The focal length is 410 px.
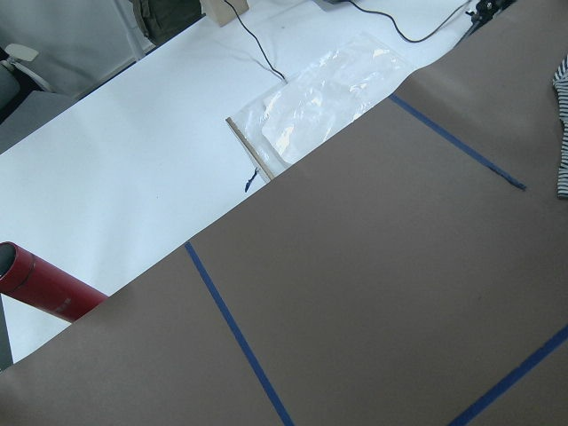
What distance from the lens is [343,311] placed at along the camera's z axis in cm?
51.6

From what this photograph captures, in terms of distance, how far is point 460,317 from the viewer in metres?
0.47

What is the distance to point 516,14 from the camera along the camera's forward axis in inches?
26.92

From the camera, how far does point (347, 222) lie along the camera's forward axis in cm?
57.8

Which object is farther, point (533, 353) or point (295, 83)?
point (295, 83)

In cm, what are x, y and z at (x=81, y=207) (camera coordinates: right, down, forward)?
(-43.9, -1.8, 89.2)

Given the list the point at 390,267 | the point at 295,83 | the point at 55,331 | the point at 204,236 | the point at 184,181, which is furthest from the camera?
the point at 295,83

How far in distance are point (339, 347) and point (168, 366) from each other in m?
0.23

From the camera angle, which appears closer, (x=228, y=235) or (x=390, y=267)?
(x=390, y=267)

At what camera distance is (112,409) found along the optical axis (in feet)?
1.75

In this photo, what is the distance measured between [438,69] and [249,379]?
0.55m

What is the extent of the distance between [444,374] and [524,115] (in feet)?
1.25

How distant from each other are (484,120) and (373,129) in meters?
0.16

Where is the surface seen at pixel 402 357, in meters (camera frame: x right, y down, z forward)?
(0.134, 0.161, 0.470)

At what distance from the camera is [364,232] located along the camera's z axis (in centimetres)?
56.3

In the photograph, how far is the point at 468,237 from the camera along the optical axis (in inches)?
20.43

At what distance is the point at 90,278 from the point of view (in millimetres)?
786

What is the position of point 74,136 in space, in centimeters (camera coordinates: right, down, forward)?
(-52.3, -19.7, 102.5)

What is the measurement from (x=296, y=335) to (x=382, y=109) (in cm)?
37.9

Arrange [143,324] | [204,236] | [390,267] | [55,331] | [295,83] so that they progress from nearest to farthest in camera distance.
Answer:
1. [390,267]
2. [143,324]
3. [204,236]
4. [55,331]
5. [295,83]

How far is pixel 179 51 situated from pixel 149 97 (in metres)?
0.16

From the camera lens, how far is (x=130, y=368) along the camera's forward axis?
1.826 ft
